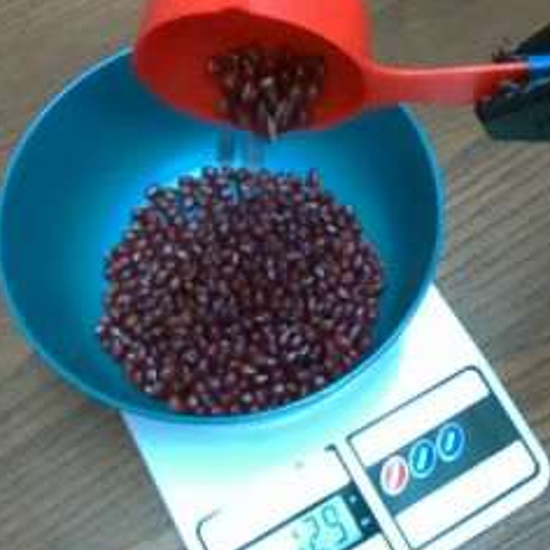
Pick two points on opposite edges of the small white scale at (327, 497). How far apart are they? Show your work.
True span ≈ 15.1 cm
Edge pixels: (186, 544), (501, 387)
Span in the image = √((501 − 186)² + (544 − 387)²) = 352 px
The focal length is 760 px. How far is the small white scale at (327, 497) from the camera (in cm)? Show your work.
Depth = focal length × true span / span in the image = 760 × 15.1 / 352 = 32.6 cm
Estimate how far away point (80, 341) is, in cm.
30.1
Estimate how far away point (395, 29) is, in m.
0.449
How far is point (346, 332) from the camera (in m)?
0.310
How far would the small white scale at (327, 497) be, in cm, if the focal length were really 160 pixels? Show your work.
Depth = focal length × true span / span in the image = 160 × 15.1 / 352 = 6.9 cm
